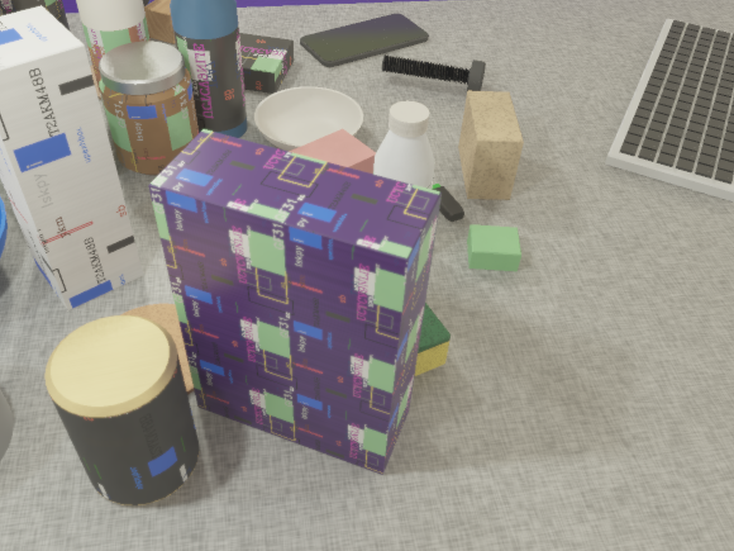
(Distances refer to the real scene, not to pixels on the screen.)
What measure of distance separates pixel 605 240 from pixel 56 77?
1.575 ft

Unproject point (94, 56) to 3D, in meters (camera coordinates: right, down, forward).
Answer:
(-0.267, -0.214, 0.697)

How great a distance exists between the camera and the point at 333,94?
77.6cm

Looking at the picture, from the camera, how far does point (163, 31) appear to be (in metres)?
0.884

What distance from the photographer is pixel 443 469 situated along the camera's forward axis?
1.608ft

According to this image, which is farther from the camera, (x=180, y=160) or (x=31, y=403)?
(x=31, y=403)

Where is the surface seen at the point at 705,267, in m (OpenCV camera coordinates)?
(0.305, -0.007, 0.645)

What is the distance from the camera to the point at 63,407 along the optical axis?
388mm

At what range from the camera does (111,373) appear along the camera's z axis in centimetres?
40.1

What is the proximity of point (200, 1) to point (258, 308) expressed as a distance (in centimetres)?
36.8

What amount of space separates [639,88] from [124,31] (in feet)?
1.874

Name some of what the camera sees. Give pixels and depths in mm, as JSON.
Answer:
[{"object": "bowl", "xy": [306, 115], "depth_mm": 780}, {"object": "box", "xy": [298, 291], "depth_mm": 386}]

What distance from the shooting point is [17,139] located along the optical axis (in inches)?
18.32

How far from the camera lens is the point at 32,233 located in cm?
54.2

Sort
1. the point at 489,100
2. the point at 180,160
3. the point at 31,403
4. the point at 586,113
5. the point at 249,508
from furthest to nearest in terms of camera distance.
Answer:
the point at 586,113 > the point at 489,100 > the point at 31,403 > the point at 249,508 > the point at 180,160

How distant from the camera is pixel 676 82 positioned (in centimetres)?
84.3

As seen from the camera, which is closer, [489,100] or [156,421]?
[156,421]

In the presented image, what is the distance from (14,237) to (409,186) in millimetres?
424
